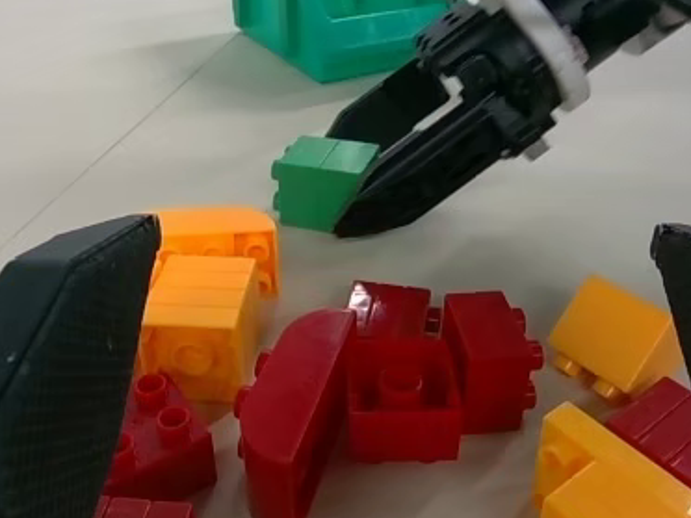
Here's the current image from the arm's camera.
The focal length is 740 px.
Operator: Nearer to camera: the point at (342, 143), or the point at (39, 275)?
Robot: point at (39, 275)
Operator: What's the z-distance of the point at (435, 366) from the camera? Measure in cm. Number only.
Robot: 21.4
Operator: Give the depth of the point at (77, 264) relative to the camera. Measure in cm. Number only.
Robot: 7.6
Operator: Between the point at (435, 366) and the point at (342, 143), how far is it? Measure in cm. Number only.
Robot: 11.8
Operator: What depth would a depth sensor at the camera report for the point at (242, 299)? Measure in cm. Number only.
Robot: 22.7
Operator: what depth is the point at (509, 494) at
Measure in cm. Number only.
Robot: 20.4
